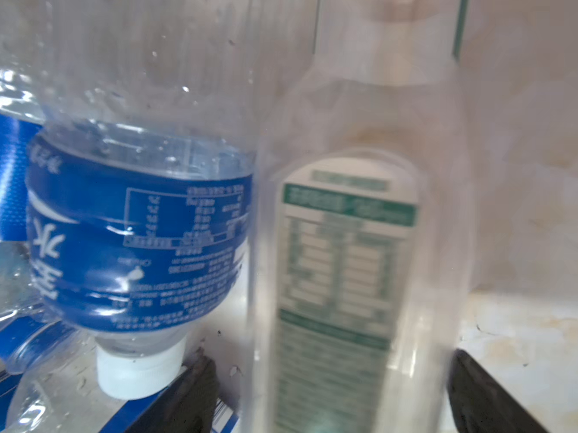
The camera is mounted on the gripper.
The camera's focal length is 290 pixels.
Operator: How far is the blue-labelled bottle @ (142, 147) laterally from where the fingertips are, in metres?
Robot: left by 0.050
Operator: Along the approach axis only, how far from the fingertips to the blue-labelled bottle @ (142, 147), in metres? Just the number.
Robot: 0.016
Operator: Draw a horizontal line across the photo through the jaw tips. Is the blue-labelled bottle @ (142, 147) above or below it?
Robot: above
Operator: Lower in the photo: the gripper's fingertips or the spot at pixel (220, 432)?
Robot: the spot at pixel (220, 432)
